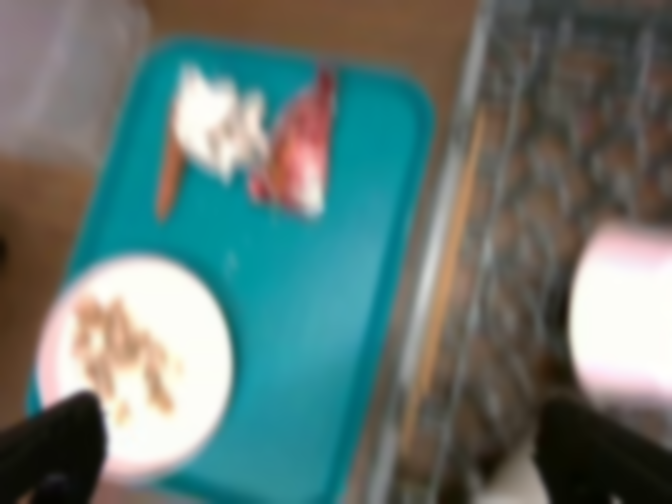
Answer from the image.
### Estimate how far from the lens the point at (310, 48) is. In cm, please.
44.6 centimetres

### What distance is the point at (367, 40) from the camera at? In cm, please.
44.0 centimetres

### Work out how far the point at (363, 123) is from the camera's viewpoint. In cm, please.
42.4 centimetres

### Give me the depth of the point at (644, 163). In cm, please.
37.5 centimetres

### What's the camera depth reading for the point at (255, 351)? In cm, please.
40.2 centimetres

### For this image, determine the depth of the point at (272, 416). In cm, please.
39.2 centimetres

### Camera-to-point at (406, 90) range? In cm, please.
41.8 centimetres

